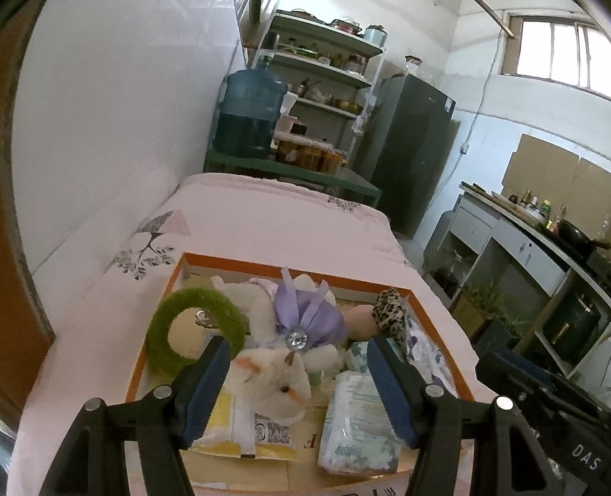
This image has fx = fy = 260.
Between the purple bow at (312,319) and the dark fridge at (412,147), the one closer to the camera is the purple bow.
Measured from the camera, the leopard-print cloth at (391,310) is 23.5 cm away.
The orange-rimmed box at (261,268) and the spot at pixel (437,219) are 234.4 cm apart.
Straight-line distance, the dark fridge at (412,147) to the spot at pixel (407,387): 231.4 cm.
The distance of the pink bed at (270,223) from the leopard-print cloth at (391,310) is about 29.8 cm.
The pink bed at (270,223) appears at a camera distance of 47.0 cm.
Between the orange-rimmed box at (261,268) and the white plush toy at (270,377), the one that comes first in depth is the white plush toy.
